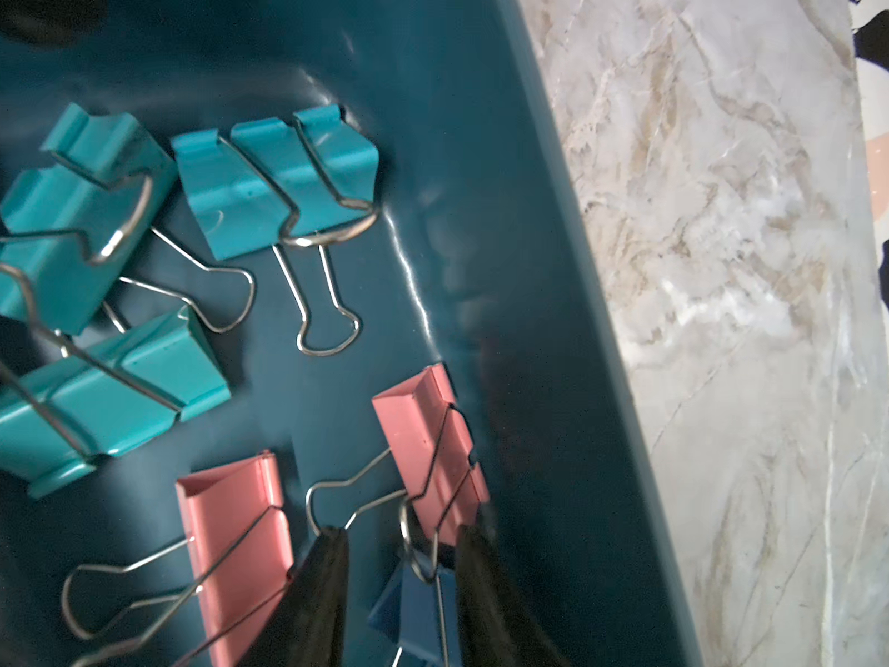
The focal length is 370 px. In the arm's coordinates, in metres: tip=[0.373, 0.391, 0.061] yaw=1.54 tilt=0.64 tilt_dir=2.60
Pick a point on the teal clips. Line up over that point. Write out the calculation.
Teal clips: at (79, 231)
Where the gripper would land: (368, 497)
Gap right in the picture ≈ -0.078 m
Gap up in the picture ≈ 0.071 m
Picture right, in the arm's axes = (cos(yaw), sin(yaw)) = (cos(1.54), sin(1.54)) = (0.031, 1.000)
Picture up, in the arm's axes = (-sin(yaw), cos(yaw)) = (-1.000, 0.031)
Move = gap right * picture right + gap up * picture up = -0.078 * (0.031, 1.000) + 0.071 * (-1.000, 0.031) = (-0.073, -0.076) m
Target = tip + move = (0.373, 0.391) + (-0.073, -0.076) = (0.300, 0.315) m
Distance to move = sqrt((-0.073)^2 + (-0.076)^2) = 0.105 m
Already lined up (within 0.02 m)? 0.105 >= 0.02, so no
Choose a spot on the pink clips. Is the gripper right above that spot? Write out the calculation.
Pink clips: at (431, 444)
Where the gripper would land: (368, 497)
Gap right in the picture ≈ 0.016 m
Gap up in the picture ≈ 0.019 m
Picture right, in the arm's axes = (cos(yaw), sin(yaw)) = (cos(1.54), sin(1.54)) = (0.031, 1.000)
Picture up, in the arm's axes = (-sin(yaw), cos(yaw)) = (-1.000, 0.031)
Move = gap right * picture right + gap up * picture up = 0.016 * (0.031, 1.000) + 0.019 * (-1.000, 0.031) = (-0.019, 0.017) m
Target = tip + move = (0.373, 0.391) + (-0.019, 0.017) = (0.354, 0.408) m
Distance to move = sqrt((-0.019)^2 + 0.017^2) = 0.025 m
Lined up (within 0.02 m)? 0.025 >= 0.02, so no
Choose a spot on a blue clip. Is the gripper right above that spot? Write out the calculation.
Blue clip: at (414, 613)
Where the gripper would land: (368, 497)
Gap right in the picture ≈ 0.012 m
Gap up in the picture ≈ -0.033 m
Picture right, in the arm's axes = (cos(yaw), sin(yaw)) = (cos(1.54), sin(1.54)) = (0.031, 1.000)
Picture up, in the arm's axes = (-sin(yaw), cos(yaw)) = (-1.000, 0.031)
Move = gap right * picture right + gap up * picture up = 0.012 * (0.031, 1.000) + (-0.033) * (-1.000, 0.031) = (0.033, 0.011) m
Target = tip + move = (0.373, 0.391) + (0.033, 0.011) = (0.406, 0.402) m
Distance to move = sqrt(0.033^2 + 0.011^2) = 0.035 m
Lined up (within 0.02 m)? 0.035 >= 0.02, so no
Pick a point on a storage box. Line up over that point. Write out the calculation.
Storage box: at (539, 289)
Where the gripper would land: (368, 497)
Gap right in the picture ≈ 0.028 m
Gap up in the picture ≈ 0.060 m
Picture right, in the arm's axes = (cos(yaw), sin(yaw)) = (cos(1.54), sin(1.54)) = (0.031, 1.000)
Picture up, in the arm's axes = (-sin(yaw), cos(yaw)) = (-1.000, 0.031)
Move = gap right * picture right + gap up * picture up = 0.028 * (0.031, 1.000) + 0.060 * (-1.000, 0.031) = (-0.059, 0.030) m
Target = tip + move = (0.373, 0.391) + (-0.059, 0.030) = (0.314, 0.421) m
Distance to move = sqrt((-0.059)^2 + 0.030^2) = 0.066 m
Already lined up (within 0.02 m)? 0.066 >= 0.02, so no
